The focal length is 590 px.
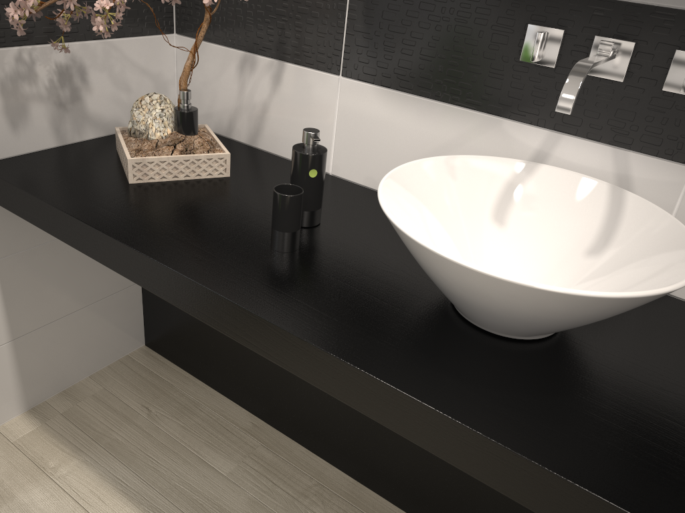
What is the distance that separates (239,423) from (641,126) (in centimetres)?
147

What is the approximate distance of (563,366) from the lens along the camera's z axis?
102 centimetres

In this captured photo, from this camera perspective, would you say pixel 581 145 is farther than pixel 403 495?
No

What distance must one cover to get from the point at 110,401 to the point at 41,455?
0.27 meters

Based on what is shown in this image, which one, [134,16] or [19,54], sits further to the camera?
[134,16]

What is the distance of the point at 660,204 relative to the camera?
48.4 inches

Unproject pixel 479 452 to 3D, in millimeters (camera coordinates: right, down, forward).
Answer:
(200, 316, 867)

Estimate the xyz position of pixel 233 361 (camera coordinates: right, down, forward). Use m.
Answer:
(-0.36, 0.41, 1.95)

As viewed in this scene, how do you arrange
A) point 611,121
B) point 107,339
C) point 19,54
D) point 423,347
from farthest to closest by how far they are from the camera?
1. point 107,339
2. point 19,54
3. point 611,121
4. point 423,347

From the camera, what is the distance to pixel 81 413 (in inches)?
75.5

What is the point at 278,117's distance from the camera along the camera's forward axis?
1.74 metres

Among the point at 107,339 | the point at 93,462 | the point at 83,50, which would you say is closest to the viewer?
the point at 83,50

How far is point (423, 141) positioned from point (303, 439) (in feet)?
3.34

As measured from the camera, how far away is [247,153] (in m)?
1.78

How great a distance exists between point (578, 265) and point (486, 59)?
505 millimetres

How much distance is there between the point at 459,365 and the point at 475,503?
75 cm

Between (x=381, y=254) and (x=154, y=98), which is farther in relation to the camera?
(x=154, y=98)

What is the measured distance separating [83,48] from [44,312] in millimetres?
806

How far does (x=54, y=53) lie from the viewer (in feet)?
5.17

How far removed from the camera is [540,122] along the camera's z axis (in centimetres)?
131

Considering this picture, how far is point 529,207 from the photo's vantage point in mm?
1273

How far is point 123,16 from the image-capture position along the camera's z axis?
5.60 feet

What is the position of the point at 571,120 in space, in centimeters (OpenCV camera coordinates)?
(49, -25, 128)
